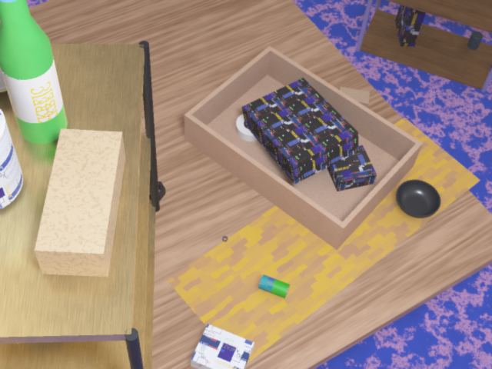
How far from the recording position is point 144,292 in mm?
1028

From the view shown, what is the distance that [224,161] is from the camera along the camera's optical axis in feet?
4.65

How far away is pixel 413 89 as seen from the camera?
280.7 cm

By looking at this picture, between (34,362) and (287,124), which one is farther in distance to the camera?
(287,124)

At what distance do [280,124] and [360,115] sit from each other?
0.18m

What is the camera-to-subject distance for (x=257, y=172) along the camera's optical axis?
135.6cm

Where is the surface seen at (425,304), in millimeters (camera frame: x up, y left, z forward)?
(-372, -558, 2279)

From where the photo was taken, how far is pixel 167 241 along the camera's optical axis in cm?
132.9

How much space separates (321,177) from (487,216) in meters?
0.32

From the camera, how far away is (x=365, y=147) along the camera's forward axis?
4.853 ft

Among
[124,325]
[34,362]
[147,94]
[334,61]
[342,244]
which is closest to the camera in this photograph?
[124,325]

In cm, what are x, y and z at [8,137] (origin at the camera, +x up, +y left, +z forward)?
(5.1, 26.1, 80.8)

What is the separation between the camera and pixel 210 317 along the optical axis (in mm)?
1247

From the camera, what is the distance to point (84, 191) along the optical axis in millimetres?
816

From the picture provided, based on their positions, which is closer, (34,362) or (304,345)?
(34,362)

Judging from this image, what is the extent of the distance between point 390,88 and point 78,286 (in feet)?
7.16

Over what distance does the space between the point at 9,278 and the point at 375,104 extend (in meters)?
0.96
